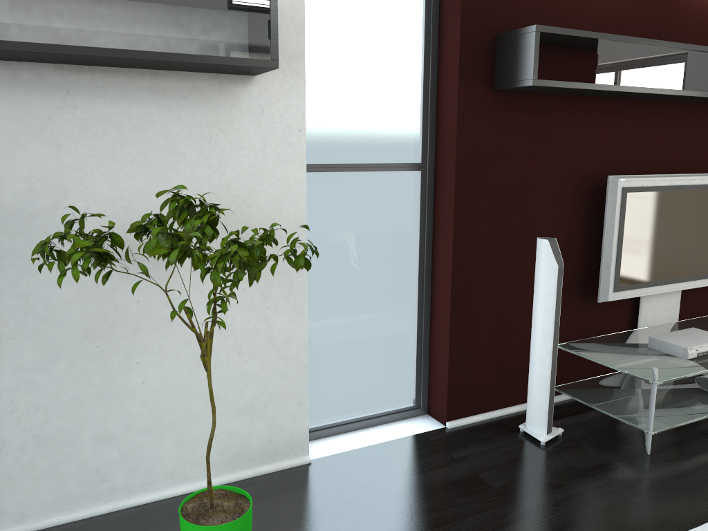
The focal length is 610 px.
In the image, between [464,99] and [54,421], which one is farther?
[464,99]

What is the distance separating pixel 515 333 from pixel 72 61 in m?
2.84

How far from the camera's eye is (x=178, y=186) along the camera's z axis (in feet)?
7.61

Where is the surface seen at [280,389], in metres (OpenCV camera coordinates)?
(-0.38, 0.64, 3.16)

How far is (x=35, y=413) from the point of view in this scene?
2.64 m

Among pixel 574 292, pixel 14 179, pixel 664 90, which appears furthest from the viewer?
pixel 574 292

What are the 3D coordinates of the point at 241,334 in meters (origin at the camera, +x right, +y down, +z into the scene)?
(-0.55, 0.34, 3.01)

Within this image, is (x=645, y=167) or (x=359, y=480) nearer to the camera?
(x=359, y=480)

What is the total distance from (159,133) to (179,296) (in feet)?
2.41

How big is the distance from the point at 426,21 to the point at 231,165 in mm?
1446

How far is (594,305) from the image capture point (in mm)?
4140

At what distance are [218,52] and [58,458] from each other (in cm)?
189

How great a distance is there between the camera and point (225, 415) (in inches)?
120

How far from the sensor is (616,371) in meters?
4.36

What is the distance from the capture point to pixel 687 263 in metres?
4.21

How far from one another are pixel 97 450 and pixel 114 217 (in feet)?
3.49

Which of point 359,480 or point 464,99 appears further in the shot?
point 464,99

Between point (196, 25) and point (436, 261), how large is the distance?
192 cm

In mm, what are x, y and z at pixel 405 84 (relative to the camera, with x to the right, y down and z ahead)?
(288, -1016, 3433)

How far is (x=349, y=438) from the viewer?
356cm

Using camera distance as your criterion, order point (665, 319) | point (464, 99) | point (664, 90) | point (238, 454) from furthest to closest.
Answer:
point (665, 319) > point (664, 90) > point (464, 99) > point (238, 454)

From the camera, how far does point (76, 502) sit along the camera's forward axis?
2778 millimetres

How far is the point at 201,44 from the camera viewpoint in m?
2.40
